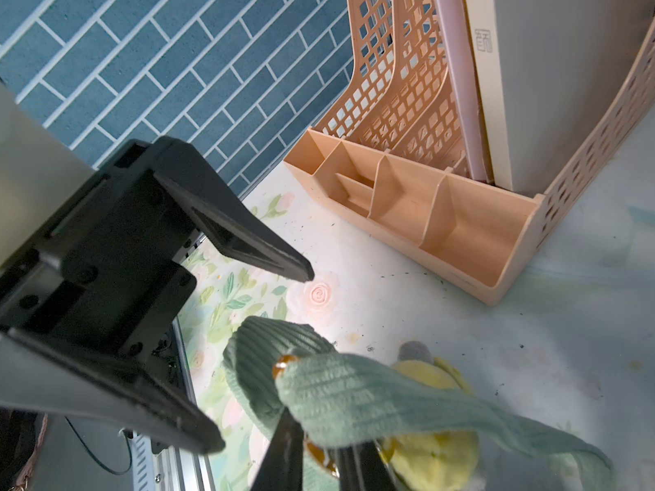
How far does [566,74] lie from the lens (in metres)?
0.224

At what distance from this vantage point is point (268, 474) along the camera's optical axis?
6.2cm

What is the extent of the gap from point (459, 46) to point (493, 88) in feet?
0.112

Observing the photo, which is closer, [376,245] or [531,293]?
[531,293]

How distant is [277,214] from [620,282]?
0.455 meters

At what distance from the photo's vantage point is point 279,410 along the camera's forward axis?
0.327 ft

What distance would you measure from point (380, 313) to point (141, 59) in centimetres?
54.4

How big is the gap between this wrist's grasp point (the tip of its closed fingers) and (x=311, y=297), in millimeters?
307

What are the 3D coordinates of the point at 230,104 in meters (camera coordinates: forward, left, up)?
(0.570, 0.202, 0.271)

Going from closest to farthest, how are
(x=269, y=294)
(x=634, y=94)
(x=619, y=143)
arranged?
(x=634, y=94) < (x=619, y=143) < (x=269, y=294)

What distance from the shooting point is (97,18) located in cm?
40.9

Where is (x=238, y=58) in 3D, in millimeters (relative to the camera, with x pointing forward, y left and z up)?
(539, 174, 337)

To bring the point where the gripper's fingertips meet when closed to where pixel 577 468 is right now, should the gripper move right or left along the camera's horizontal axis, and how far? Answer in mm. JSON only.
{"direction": "right", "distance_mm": 195}

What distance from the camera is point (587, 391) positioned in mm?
235

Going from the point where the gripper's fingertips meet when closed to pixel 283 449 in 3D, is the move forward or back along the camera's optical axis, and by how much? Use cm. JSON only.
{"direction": "back", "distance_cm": 2.4}

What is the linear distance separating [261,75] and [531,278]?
1.885ft

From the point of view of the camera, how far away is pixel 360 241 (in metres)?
0.408

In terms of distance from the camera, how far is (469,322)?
11.68 inches

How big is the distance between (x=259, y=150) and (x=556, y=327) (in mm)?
605

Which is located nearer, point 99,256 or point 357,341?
point 99,256

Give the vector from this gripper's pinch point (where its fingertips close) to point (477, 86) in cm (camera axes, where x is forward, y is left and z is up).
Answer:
(10.7, -10.7, 15.6)

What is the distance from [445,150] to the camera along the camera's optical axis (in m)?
0.394

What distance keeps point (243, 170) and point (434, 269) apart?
49.9 centimetres

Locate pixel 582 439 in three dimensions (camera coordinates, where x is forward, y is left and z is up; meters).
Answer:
(0.223, -0.200, -0.143)

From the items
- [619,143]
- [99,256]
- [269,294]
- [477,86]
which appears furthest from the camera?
[269,294]

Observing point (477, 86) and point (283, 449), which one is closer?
point (283, 449)

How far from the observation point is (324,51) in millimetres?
622
